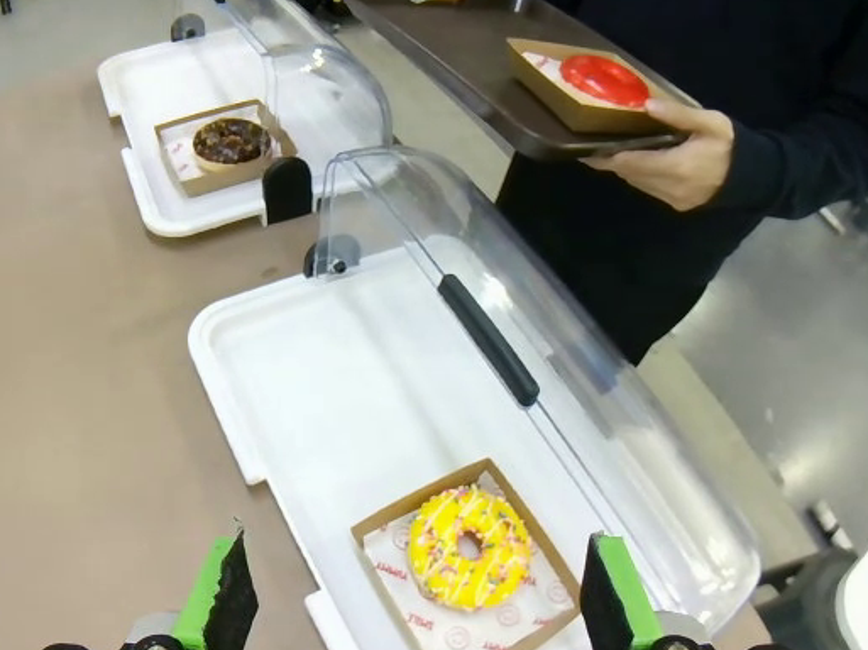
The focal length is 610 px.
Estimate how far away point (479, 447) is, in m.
0.518
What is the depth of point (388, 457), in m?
0.502
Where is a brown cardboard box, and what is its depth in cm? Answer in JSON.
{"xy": [466, 476], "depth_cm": 47.4}
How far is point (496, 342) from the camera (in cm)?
33.4
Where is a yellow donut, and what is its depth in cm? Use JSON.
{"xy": [455, 579], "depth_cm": 42.6}
